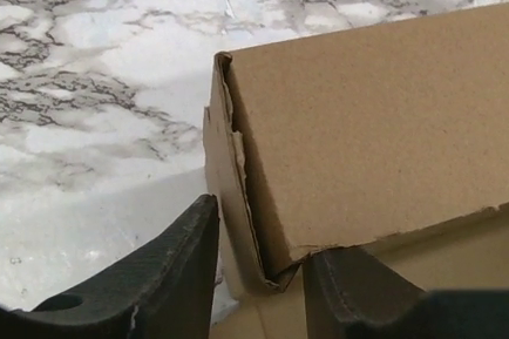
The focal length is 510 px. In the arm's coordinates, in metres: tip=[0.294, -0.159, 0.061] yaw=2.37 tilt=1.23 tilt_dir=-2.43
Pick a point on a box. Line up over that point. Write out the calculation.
Box: pixel (484, 113)
Spot straight below the gripper: (257, 206)
Offset right in the image ≈ 0.046 m
Offset up in the image ≈ 0.014 m
Image right, in the arm's axes = (cos(yaw), sin(yaw)) = (cos(2.37), sin(2.37)) = (-0.717, 0.697)
Image up, in the arm's axes = (-sin(yaw), cos(yaw)) = (-0.697, -0.717)
Move = offset right × image right + offset up × image up = 0.046 × (-0.717, 0.697) + 0.014 × (-0.697, -0.717) = (-0.043, 0.022) m
Target = tip + move = (0.294, -0.159) + (-0.043, 0.022) = (0.251, -0.137) m
Length of the move = √((-0.043)² + 0.022²) = 0.048 m
Lined up to begin with (within 0.02 m)? 0.048 ≥ 0.02, so no
